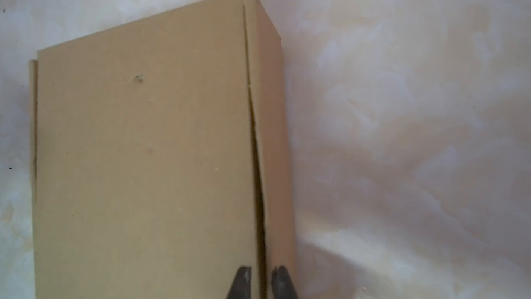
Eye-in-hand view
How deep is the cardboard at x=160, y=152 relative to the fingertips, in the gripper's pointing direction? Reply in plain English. Projected onto the approach axis, the distance from the fingertips to the cardboard comes to 2.0 in.
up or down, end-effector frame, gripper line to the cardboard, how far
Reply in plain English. For the arm to point straight at the cardboard, its up/down shift in the gripper's own frame is 0.9 in up.
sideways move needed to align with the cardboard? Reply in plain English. Compared with the fingertips, the cardboard sits off to the side by 1.9 in left.
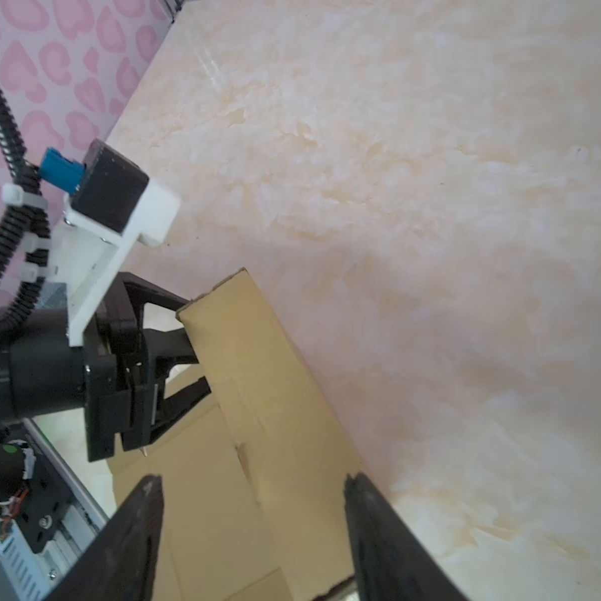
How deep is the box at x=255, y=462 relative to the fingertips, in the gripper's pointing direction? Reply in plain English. Projected onto the approach axis, the distance from the fingertips to the box comes to 1.7 in.
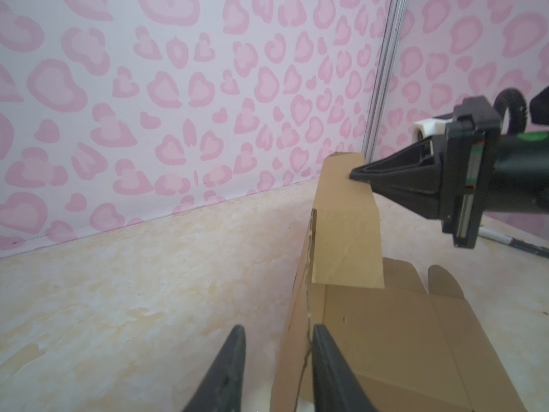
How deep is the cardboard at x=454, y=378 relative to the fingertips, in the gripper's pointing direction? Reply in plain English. Projected onto the approach axis, the distance from the fingertips to the cardboard at x=454, y=378 comes to 3.4 in.
